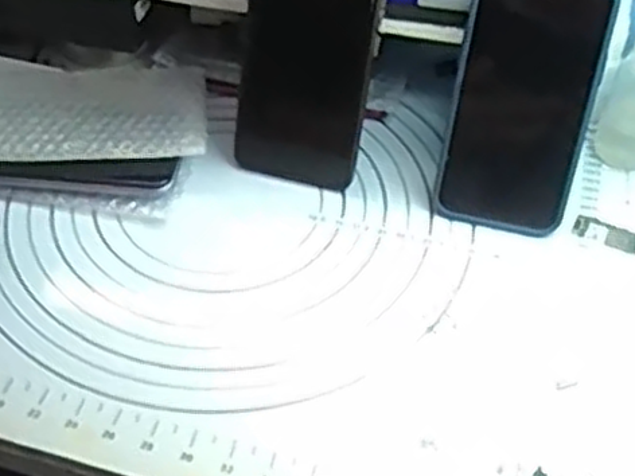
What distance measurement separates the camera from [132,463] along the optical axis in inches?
17.03

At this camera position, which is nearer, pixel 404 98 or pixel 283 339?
pixel 283 339

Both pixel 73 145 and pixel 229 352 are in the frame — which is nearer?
pixel 229 352

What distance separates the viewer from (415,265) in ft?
1.736

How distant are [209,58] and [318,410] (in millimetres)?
279

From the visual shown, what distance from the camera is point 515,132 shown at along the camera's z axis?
2.828 ft

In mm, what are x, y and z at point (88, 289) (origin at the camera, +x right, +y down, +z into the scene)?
(-131, 30, 516)

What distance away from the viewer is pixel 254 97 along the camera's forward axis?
0.552m

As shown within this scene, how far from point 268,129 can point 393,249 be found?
0.350 feet

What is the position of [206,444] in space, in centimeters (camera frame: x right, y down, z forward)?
(-5.4, 9.9, 44.2)

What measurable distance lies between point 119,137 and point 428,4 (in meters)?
0.202

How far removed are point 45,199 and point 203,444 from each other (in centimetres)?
19.4

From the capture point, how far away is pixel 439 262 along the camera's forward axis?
1.743ft

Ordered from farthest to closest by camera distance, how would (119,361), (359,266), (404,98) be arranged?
(404,98) → (359,266) → (119,361)

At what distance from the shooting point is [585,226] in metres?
0.554

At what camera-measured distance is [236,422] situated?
0.452m

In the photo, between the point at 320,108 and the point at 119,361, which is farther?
the point at 320,108

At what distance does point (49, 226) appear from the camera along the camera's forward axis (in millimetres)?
537

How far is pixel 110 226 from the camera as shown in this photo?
0.542 meters

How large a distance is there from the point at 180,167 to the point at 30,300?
123 mm

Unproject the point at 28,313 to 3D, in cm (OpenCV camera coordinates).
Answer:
(-15.8, 4.2, 49.6)

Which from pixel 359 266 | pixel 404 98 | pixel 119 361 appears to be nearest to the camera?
pixel 119 361

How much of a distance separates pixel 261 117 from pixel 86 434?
0.219 m
